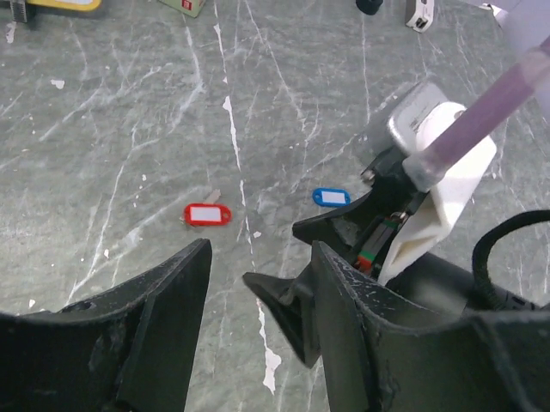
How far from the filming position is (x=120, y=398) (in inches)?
2.71

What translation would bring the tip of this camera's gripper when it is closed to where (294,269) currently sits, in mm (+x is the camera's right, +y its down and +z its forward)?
(20, 46, 206)

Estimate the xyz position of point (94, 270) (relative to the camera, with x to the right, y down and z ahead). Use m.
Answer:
(-0.159, 0.055, 0.295)

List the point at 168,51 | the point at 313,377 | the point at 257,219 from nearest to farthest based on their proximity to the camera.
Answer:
the point at 313,377 → the point at 257,219 → the point at 168,51

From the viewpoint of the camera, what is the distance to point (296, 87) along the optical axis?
1.469ft

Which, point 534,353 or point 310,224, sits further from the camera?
point 310,224

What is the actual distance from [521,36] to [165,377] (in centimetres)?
93.0

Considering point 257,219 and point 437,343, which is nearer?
point 437,343

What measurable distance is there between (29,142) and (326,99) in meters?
0.35

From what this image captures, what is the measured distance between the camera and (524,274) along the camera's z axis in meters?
0.46

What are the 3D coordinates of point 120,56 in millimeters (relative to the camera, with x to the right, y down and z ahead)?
(-175, -174, 381)

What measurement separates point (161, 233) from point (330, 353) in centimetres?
26.6

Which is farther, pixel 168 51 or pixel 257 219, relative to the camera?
pixel 168 51

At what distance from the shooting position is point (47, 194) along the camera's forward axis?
0.31 meters

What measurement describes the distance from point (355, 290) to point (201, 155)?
1.005 ft

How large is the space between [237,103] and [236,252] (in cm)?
18.5

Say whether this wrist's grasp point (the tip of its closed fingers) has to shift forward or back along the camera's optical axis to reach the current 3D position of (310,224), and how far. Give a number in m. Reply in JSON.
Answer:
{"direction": "forward", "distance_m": 0.112}

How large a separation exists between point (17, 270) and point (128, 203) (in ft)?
0.34

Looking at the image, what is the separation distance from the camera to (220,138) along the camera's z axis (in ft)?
1.26

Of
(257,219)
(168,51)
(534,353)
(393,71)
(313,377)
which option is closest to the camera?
(534,353)

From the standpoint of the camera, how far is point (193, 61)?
410 millimetres

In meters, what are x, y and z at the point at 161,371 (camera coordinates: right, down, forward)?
(-0.028, 0.041, 0.084)

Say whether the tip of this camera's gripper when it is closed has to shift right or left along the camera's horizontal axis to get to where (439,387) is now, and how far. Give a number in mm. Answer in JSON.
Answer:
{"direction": "right", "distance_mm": 17}

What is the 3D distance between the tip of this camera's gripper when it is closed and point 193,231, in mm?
204

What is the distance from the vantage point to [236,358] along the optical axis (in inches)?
12.08

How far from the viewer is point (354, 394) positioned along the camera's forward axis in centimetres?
6.9

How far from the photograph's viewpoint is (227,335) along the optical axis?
1.022 feet
